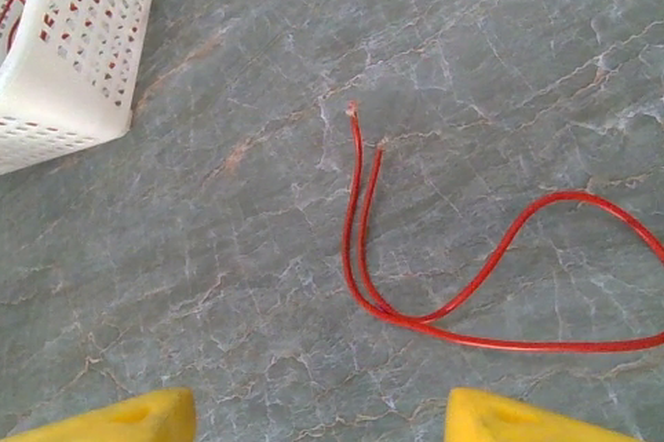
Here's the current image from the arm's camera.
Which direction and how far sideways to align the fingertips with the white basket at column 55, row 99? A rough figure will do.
Left: 0.16 metres
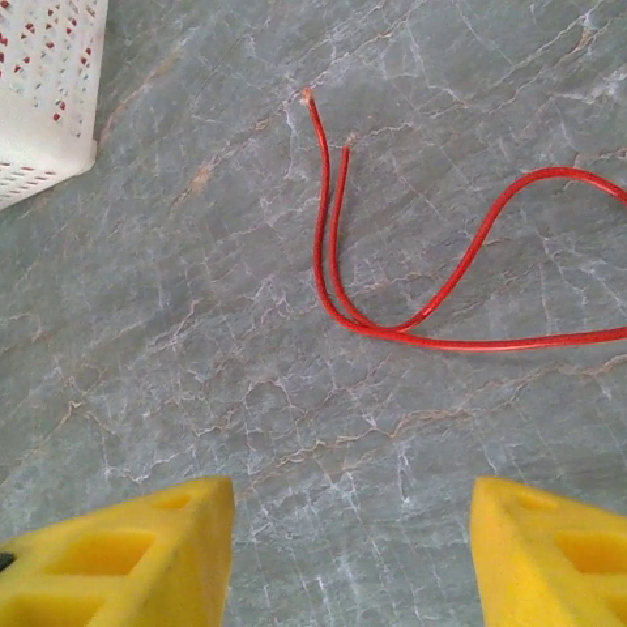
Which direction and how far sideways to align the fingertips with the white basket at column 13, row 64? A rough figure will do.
Left: 0.19 metres
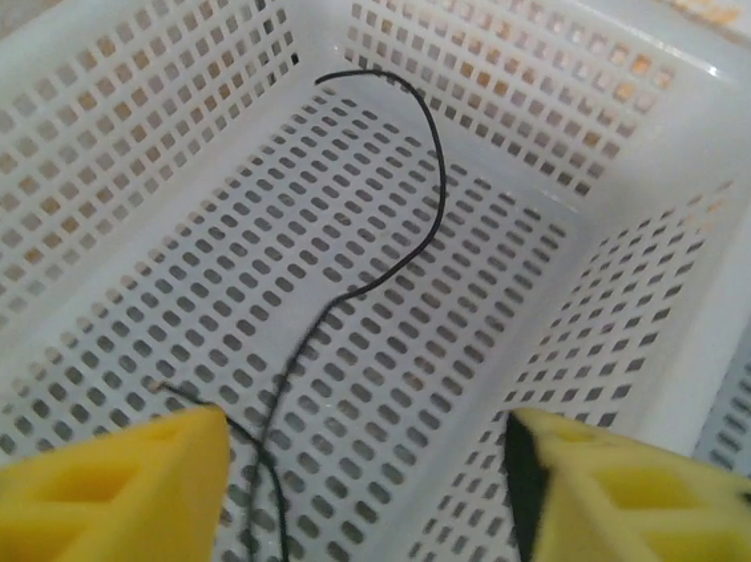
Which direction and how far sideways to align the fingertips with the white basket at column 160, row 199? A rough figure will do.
Left: 0.11 metres
